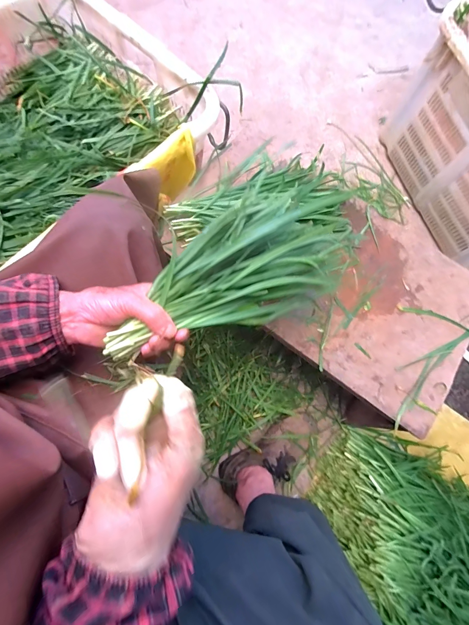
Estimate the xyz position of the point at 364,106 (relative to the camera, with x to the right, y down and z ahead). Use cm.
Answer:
(46.3, -73.6, 108.1)

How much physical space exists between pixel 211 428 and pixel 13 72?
2.988 ft

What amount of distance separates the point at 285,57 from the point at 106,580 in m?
1.469

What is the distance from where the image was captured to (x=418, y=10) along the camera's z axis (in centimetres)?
127.4

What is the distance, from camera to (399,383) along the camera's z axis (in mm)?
551

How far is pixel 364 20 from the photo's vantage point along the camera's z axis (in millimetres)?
1207

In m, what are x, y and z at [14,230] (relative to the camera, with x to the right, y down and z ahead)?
(-0.395, -0.147, 0.543)

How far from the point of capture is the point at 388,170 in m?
1.038

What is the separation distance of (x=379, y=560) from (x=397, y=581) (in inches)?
1.43

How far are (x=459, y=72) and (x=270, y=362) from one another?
83.7 cm

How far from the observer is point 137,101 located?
24.23 inches

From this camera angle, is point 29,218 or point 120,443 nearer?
point 120,443

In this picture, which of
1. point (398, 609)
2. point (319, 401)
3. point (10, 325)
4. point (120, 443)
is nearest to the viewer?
point (120, 443)

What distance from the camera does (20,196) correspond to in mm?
550

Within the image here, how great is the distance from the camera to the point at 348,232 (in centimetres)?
45.6

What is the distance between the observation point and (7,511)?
0.210 meters

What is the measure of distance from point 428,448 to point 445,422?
96mm

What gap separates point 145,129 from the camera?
61.8 centimetres

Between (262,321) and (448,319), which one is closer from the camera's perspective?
(262,321)

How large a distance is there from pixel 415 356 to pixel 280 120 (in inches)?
38.64

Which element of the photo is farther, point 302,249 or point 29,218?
point 29,218

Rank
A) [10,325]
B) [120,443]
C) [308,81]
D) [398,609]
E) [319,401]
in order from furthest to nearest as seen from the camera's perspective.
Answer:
1. [308,81]
2. [319,401]
3. [398,609]
4. [10,325]
5. [120,443]

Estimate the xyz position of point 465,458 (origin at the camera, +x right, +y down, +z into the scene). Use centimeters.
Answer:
(62.9, 39.8, 82.6)
